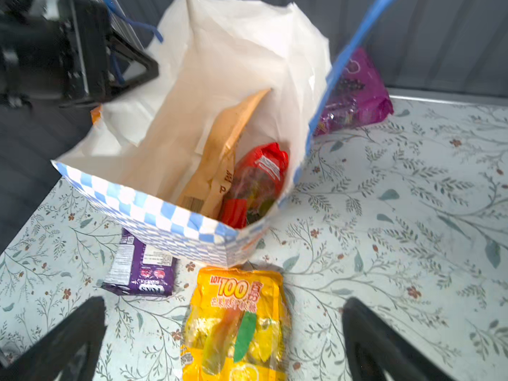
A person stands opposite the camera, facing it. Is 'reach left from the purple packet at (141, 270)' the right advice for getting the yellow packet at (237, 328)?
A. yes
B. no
A
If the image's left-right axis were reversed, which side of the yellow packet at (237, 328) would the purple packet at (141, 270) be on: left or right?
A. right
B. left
A
